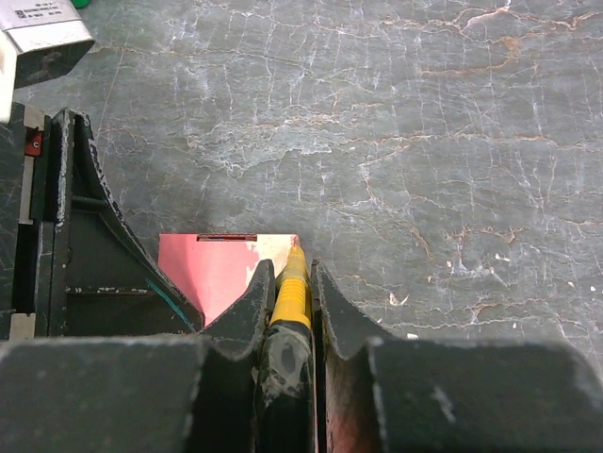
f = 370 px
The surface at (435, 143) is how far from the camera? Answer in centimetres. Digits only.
24.6
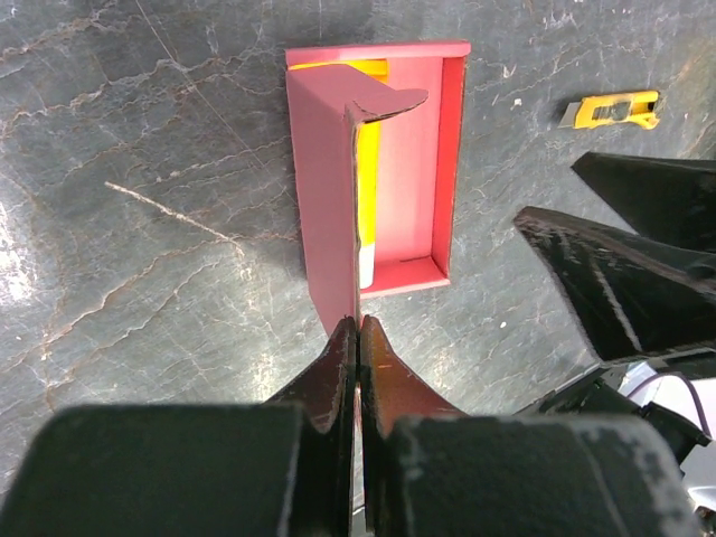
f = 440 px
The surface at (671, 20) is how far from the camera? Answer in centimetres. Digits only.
36.0
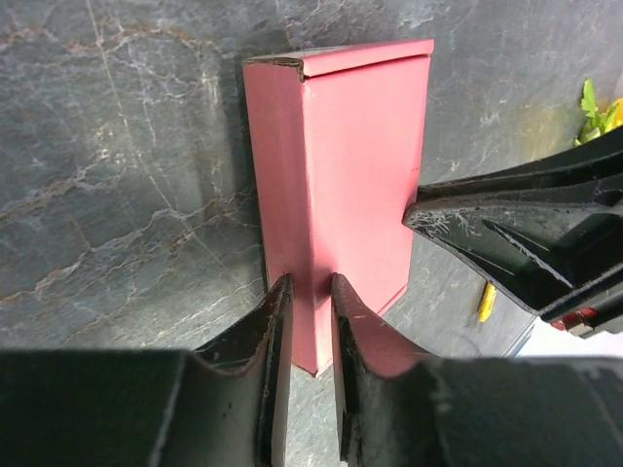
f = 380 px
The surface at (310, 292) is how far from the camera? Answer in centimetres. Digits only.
14.3
